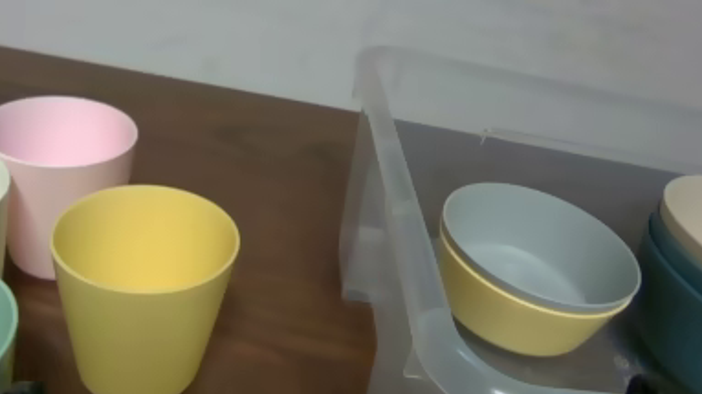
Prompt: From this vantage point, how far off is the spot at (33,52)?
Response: The camera is 22.5 in from the spot at (33,52).

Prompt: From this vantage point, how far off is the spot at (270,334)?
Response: The camera is 13.1 in from the spot at (270,334).

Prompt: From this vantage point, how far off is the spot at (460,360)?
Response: The camera is 6.1 in from the spot at (460,360).

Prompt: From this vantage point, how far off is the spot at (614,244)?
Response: The camera is 14.8 in from the spot at (614,244).

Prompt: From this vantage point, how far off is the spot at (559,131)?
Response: The camera is 15.6 in from the spot at (559,131).

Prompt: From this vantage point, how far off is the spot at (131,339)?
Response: The camera is 9.4 in from the spot at (131,339).

